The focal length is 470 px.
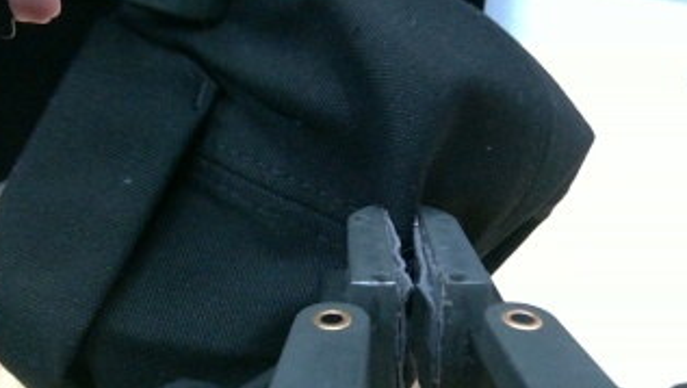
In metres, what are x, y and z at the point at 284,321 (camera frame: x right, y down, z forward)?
(-0.015, 0.033, 0.122)

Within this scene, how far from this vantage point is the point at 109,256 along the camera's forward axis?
0.111 metres

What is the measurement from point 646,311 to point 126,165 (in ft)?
0.815

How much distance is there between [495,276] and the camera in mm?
262

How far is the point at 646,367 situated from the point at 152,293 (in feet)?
0.708

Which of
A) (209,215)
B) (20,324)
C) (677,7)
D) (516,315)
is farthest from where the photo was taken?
(677,7)

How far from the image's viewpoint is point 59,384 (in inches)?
4.36

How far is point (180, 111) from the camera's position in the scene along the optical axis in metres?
0.120

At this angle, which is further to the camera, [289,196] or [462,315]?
[289,196]

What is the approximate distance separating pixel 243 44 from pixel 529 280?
0.690ft

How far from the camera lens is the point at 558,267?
26.3cm

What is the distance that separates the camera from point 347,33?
100 mm

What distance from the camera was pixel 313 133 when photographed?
12.2 cm

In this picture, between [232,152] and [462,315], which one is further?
[232,152]

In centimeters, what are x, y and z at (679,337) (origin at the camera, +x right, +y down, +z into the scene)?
(16.4, 7.0, 22.0)

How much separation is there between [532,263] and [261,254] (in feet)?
0.635

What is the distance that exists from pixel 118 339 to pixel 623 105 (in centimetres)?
43.6

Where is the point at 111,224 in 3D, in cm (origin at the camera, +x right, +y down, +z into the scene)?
(-5.5, 0.7, 11.2)

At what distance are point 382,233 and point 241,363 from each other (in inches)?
2.14

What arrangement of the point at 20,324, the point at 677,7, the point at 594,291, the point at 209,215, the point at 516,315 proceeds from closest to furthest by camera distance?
the point at 516,315
the point at 20,324
the point at 209,215
the point at 594,291
the point at 677,7

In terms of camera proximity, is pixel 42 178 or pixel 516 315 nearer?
pixel 516 315

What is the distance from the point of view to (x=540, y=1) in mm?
1330

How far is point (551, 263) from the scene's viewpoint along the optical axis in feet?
0.874
